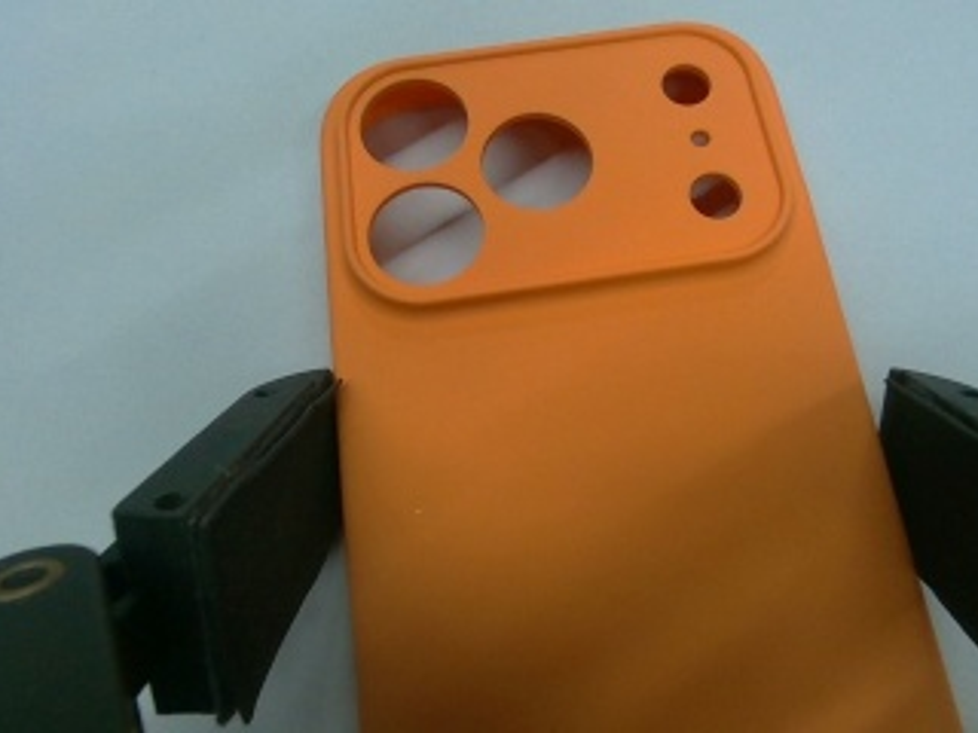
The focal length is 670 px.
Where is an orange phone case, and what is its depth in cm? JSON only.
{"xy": [631, 566], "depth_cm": 8.2}
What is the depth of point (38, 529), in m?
0.101
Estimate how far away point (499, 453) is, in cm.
8.4
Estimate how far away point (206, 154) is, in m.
0.119
